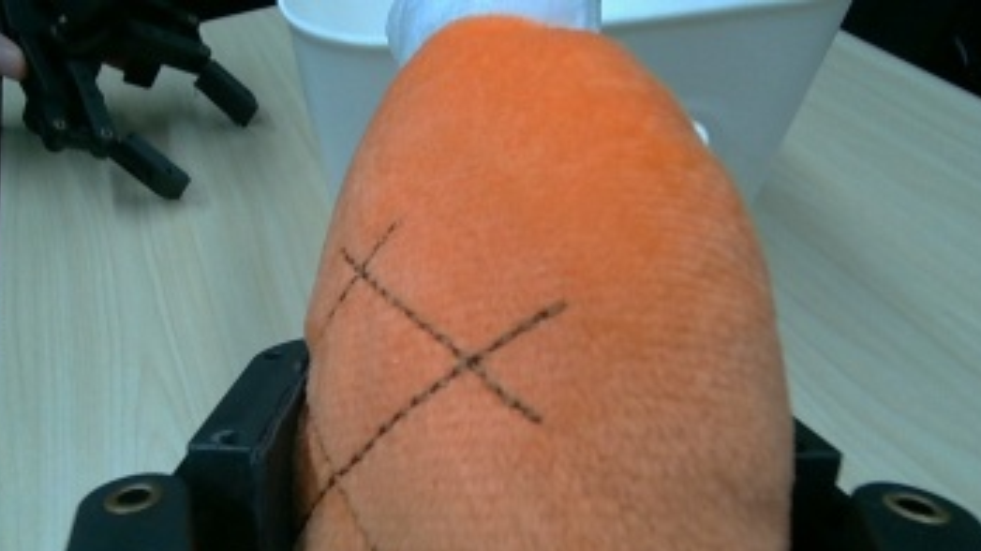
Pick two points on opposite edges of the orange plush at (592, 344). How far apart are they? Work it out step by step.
Real size ≈ 5.6 cm
Edges: (310, 344), (780, 344)
Size in pixels = 780 - 310 = 470 px
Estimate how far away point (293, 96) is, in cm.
43.6
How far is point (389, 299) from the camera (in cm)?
7.1
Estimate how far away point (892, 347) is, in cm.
27.5
